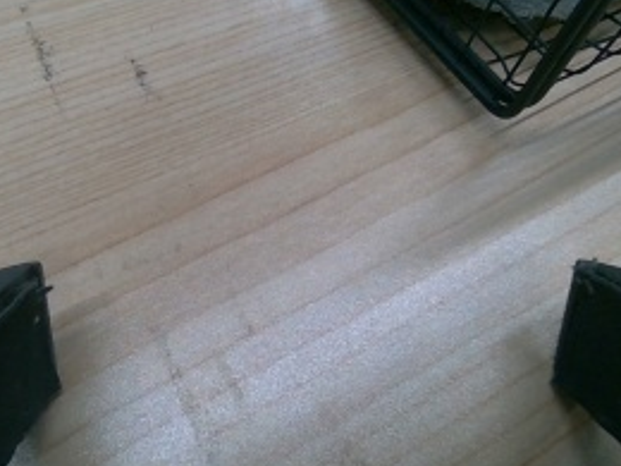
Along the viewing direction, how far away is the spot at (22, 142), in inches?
Approximately 4.5 inches.

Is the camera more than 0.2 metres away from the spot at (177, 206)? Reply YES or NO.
NO.

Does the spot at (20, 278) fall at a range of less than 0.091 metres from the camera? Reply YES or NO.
YES.

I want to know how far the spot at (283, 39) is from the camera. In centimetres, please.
Approximately 13.7 centimetres.

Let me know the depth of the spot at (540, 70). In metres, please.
Approximately 0.106 metres.

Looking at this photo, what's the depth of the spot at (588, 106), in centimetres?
Approximately 13.4 centimetres.

